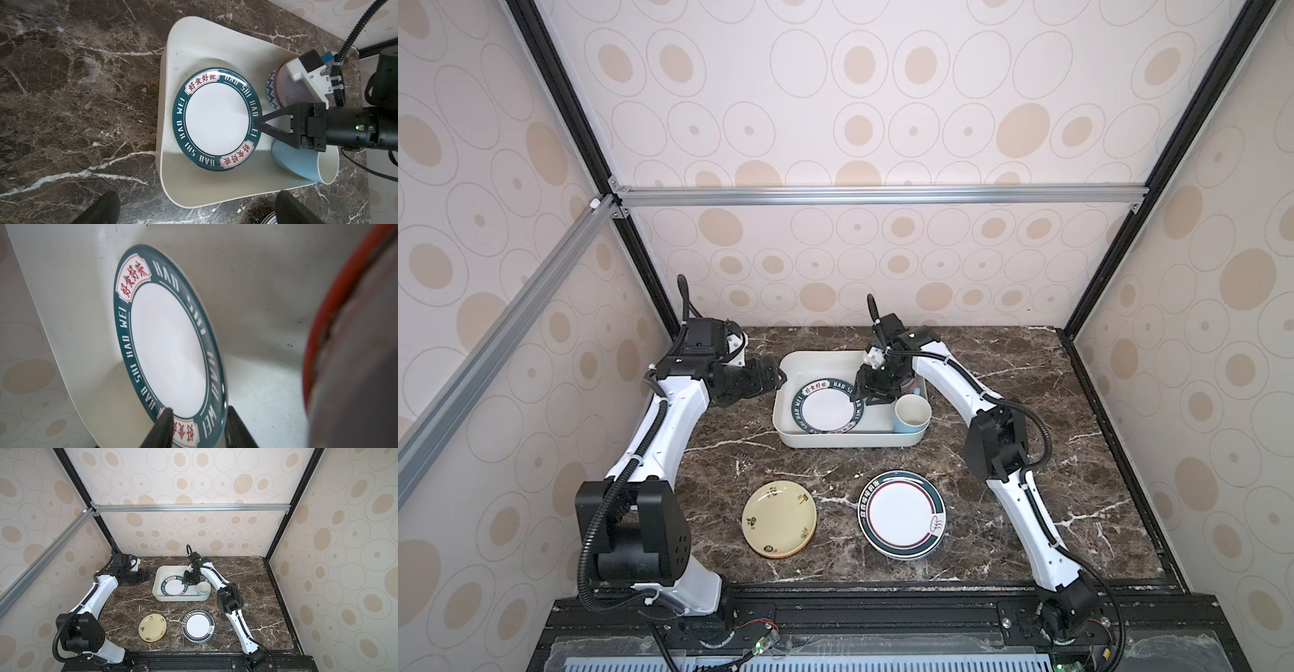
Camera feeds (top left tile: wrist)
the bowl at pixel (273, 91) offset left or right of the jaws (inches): right: 6.4
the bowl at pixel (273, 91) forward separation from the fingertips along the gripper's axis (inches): 9.7
